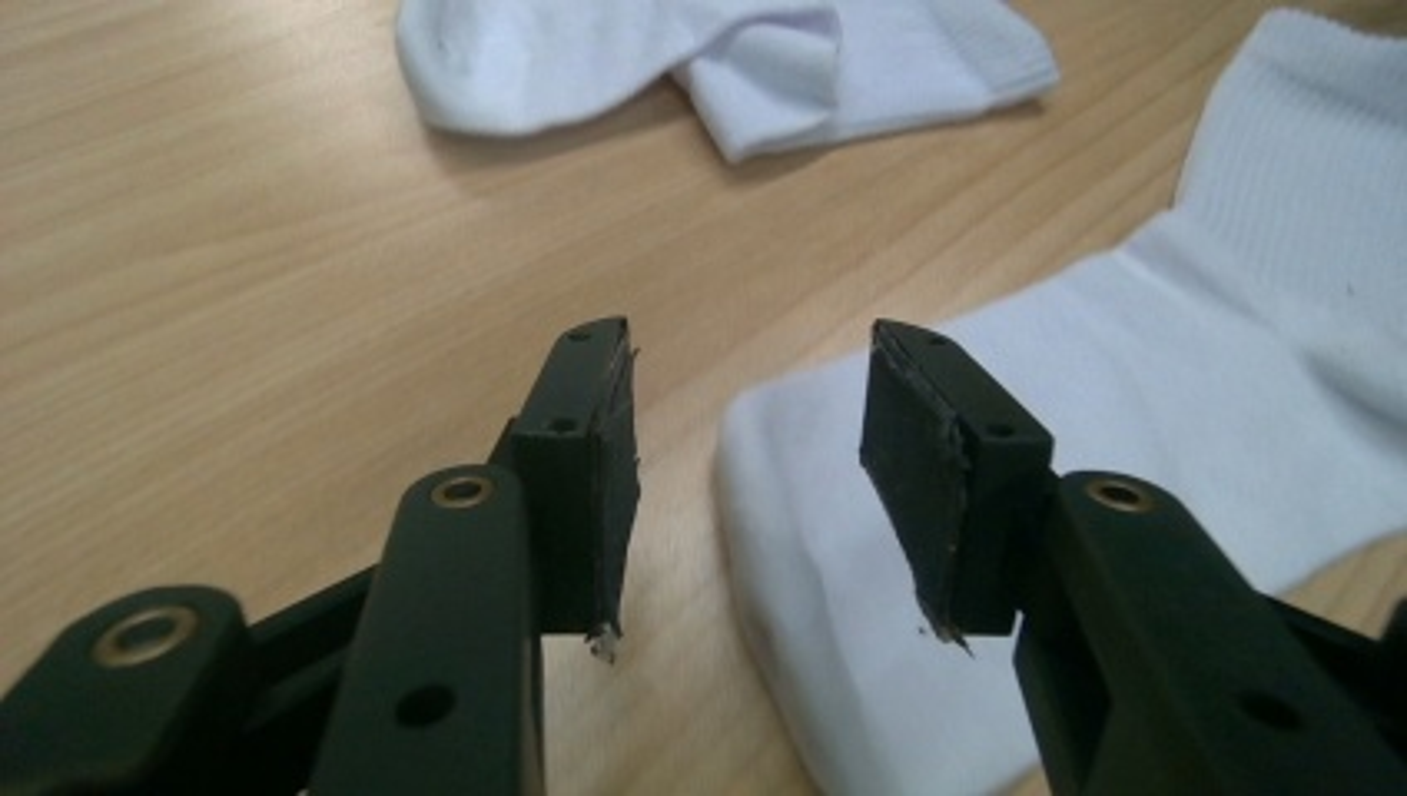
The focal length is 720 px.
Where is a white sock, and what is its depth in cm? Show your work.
Position in the image: (808, 74)
Endpoints: (409, 81), (1053, 81)
Size in the image = 1053 - 409 = 644 px
Physical size ≈ 17.8 cm
Distance from the camera = focal length × physical size / size in the image = 720 × 17.8 / 644 = 19.9 cm
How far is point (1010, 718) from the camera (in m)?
0.13
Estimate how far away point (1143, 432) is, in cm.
15.5
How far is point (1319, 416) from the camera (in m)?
0.16
